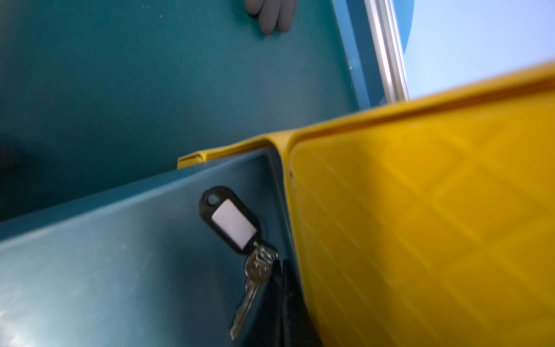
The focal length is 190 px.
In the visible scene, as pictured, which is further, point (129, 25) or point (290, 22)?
point (290, 22)

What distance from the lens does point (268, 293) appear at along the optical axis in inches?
2.95

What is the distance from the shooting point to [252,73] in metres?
0.24

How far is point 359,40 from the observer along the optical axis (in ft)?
1.18

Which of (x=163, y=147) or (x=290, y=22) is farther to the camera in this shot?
(x=290, y=22)

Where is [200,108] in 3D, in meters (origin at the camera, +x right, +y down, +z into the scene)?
(-0.078, -0.057, 0.200)

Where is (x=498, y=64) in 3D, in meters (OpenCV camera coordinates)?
(0.333, -0.143, 0.289)

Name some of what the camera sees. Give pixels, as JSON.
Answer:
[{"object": "black-tagged silver key", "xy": [255, 271]}]

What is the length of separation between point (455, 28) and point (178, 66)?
41.1 centimetres

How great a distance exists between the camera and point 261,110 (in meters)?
0.25

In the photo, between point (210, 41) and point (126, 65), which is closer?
point (126, 65)

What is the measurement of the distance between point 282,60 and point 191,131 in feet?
0.55

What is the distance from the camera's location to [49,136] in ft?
0.43

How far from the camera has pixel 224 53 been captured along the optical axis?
0.22 metres

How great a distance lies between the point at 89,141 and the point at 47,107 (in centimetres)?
2.9

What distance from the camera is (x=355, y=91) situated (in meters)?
0.40

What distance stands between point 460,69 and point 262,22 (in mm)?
332

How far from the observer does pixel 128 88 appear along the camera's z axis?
6.39 inches
